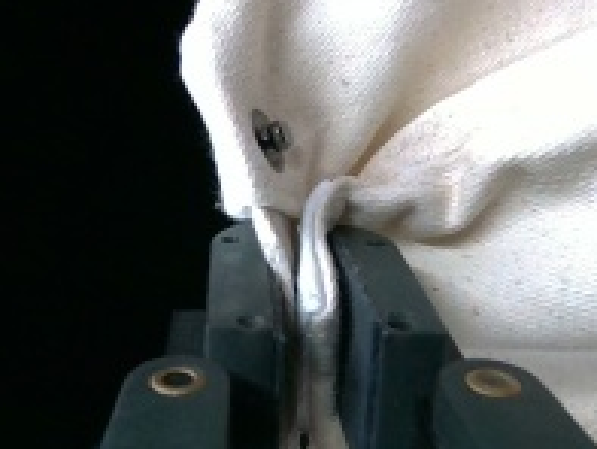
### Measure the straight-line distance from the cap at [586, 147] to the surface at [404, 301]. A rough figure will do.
about 10 cm

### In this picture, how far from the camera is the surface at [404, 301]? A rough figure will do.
about 9 cm

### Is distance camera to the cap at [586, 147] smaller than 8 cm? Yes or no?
no

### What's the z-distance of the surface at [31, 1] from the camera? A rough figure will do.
about 106 cm

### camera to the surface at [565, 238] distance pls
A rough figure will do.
about 17 cm

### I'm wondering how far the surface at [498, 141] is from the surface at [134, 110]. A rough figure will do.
about 110 cm

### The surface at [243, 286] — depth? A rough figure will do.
about 9 cm

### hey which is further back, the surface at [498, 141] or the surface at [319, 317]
the surface at [498, 141]

